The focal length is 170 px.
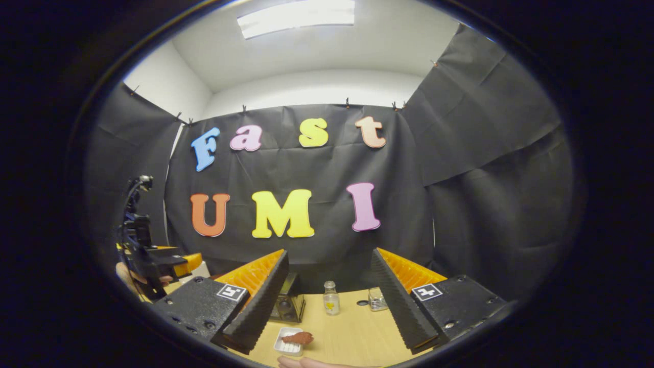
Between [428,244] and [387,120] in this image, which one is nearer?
[428,244]

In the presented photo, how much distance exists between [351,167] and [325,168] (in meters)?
0.150

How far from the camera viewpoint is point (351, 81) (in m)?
1.512

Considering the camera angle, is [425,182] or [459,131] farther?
[425,182]

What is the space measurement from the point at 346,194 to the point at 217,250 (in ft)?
2.877

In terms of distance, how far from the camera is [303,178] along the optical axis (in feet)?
2.978

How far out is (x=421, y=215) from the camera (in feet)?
2.703

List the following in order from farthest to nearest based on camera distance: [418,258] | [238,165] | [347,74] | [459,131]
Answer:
[347,74] > [238,165] > [418,258] > [459,131]

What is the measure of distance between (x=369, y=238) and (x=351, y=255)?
0.472 ft

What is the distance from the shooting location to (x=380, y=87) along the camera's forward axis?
1.506m

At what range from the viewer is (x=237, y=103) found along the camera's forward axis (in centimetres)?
138.9

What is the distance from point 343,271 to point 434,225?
0.588 m

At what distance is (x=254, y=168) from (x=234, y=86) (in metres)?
1.716

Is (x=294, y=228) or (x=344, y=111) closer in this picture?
(x=294, y=228)

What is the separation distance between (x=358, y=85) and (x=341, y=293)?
2.096m

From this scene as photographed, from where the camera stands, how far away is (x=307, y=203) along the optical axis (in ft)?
2.877

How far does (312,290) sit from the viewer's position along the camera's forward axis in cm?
73.8

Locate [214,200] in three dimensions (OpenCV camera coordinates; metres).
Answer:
(-0.697, 0.090, 0.819)

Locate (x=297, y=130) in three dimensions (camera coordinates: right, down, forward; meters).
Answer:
(-0.202, -0.415, 0.988)

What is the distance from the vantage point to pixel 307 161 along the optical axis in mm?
928

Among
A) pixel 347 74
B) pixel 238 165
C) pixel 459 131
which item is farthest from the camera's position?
pixel 347 74

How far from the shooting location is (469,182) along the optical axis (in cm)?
52.3

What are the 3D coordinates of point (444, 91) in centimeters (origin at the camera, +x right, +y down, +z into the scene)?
(61.6, -58.4, 55.3)
